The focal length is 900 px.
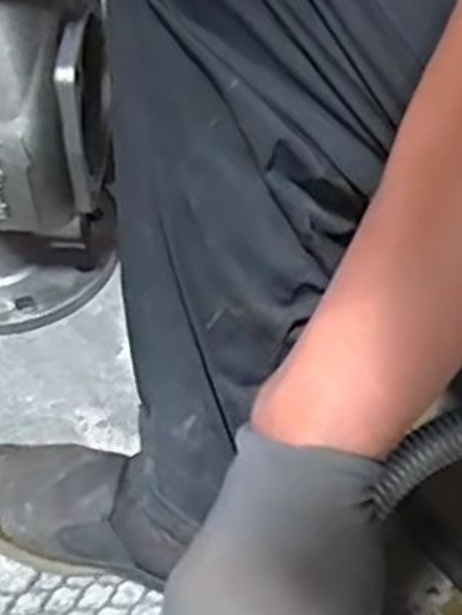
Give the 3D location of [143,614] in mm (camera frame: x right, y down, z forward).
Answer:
(-62, 215, 633)

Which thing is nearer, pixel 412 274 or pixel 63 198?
pixel 412 274

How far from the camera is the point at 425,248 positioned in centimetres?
34.2

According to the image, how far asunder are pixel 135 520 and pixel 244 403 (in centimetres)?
12.0

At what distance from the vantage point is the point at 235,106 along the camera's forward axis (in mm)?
420

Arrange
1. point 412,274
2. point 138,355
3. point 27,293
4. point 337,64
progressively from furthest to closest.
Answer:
point 27,293 > point 138,355 > point 337,64 > point 412,274

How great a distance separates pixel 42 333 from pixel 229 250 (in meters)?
0.375

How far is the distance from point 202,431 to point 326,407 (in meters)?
0.213

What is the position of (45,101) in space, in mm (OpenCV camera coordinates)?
(-133, -148, 638)

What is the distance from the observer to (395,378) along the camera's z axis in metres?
0.344

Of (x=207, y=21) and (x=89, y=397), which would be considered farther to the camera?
(x=89, y=397)

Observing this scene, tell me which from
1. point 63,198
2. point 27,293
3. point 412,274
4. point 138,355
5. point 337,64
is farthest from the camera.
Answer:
point 27,293

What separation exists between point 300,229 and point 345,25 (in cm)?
10.1

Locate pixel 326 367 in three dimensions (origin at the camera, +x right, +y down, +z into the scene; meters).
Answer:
(0.036, 0.023, 0.347)

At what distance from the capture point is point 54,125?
655 millimetres

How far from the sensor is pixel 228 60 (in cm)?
42.0

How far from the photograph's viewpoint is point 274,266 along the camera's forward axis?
0.481m

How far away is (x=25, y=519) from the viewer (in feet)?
2.000

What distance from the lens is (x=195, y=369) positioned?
53.3cm

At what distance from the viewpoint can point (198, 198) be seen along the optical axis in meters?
0.467

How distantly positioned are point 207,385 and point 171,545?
11.4 centimetres

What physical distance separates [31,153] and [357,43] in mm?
310
